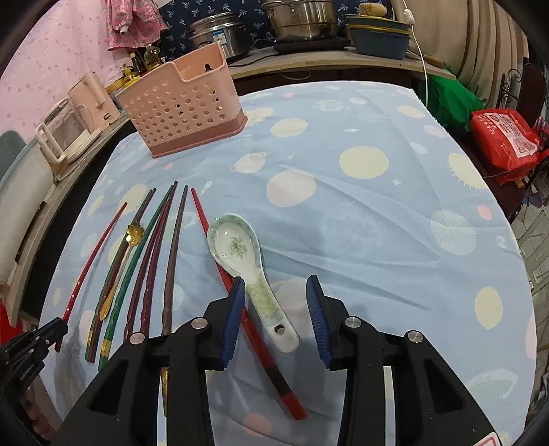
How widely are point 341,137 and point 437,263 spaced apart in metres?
0.18

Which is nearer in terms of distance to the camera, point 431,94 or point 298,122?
point 298,122

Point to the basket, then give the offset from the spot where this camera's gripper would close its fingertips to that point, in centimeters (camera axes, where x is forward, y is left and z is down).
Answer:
(185, 102), offset (11.2, 13.0, -21.8)

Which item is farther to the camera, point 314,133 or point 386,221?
point 314,133

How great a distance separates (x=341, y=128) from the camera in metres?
0.24

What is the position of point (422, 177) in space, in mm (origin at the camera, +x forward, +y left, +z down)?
(167, -143, -52)

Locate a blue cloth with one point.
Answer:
(377,213)

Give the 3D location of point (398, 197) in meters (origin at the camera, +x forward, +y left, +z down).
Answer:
(0.162, -0.106, -0.029)

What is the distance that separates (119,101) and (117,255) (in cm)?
25.1

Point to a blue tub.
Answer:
(381, 37)

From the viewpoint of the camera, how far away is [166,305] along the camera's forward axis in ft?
0.49

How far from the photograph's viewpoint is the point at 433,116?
549 millimetres

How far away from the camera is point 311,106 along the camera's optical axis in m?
0.29

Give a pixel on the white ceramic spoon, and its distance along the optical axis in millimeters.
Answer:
[237, 247], 159 millimeters

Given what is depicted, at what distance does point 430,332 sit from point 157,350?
15.1 centimetres

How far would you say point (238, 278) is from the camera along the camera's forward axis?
116mm

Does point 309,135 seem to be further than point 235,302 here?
Yes

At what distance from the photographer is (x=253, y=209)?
19.0 centimetres

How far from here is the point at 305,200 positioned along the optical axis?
0.18m

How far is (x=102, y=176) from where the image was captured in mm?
385

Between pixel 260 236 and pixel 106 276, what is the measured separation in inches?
7.76

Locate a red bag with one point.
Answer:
(501, 137)
